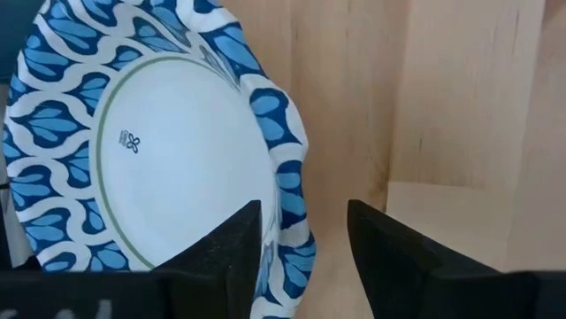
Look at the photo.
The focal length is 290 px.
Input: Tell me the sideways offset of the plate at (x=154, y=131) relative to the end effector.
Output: 8.4 centimeters to the left
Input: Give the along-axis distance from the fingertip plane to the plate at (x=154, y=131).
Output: Roughly 6.5 centimeters
